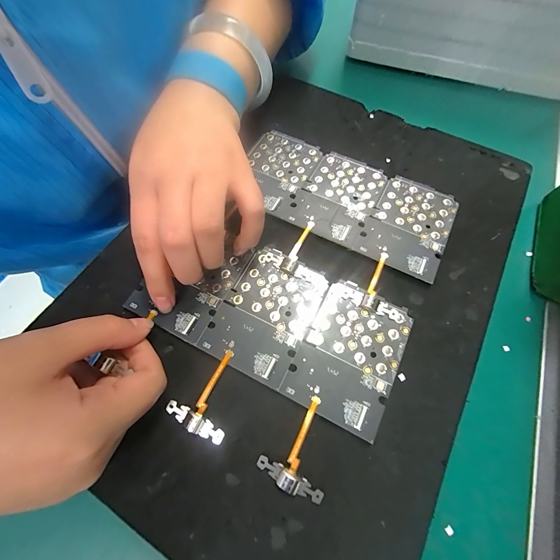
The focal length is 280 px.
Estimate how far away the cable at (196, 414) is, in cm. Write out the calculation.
Edges: (227, 350), (217, 445)
Physical span ≈ 5.5 cm
Apparent span = √((227 − 217)² + (445 − 350)²) = 96 px
Depth = focal length × physical span / apparent span = 280 × 5.5 / 96 = 16.0 cm
